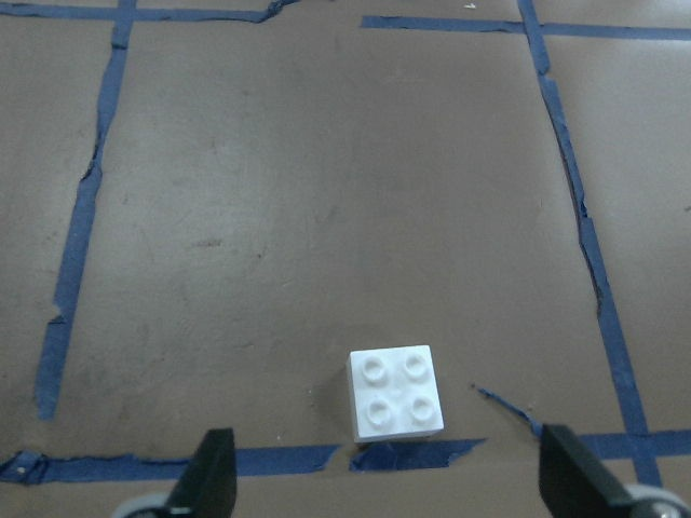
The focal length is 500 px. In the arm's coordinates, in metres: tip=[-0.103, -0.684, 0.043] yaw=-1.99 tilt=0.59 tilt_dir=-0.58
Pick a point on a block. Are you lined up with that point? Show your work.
Block: at (394, 396)
Going straight down, the gripper lands at: (368, 454)
Offset right in the picture: about 0.007 m
Offset up in the picture: about 0.018 m
Picture right, in the arm's axes = (cos(yaw), sin(yaw)) = (cos(-1.99), sin(-1.99)) = (-0.407, -0.913)
Picture up, in the arm's axes = (-sin(yaw), cos(yaw)) = (0.913, -0.407)
Move = offset right * picture right + offset up * picture up = 0.007 * (-0.407, -0.913) + 0.018 * (0.913, -0.407) = (0.014, -0.014) m
Goal = tip + move = (-0.103, -0.684) + (0.014, -0.014) = (-0.089, -0.698) m
Length of the move = sqrt(0.014^2 + (-0.014)^2) = 0.01980 m
Lined up (within 0.02 m)? 0.01980 < 0.02, so yes
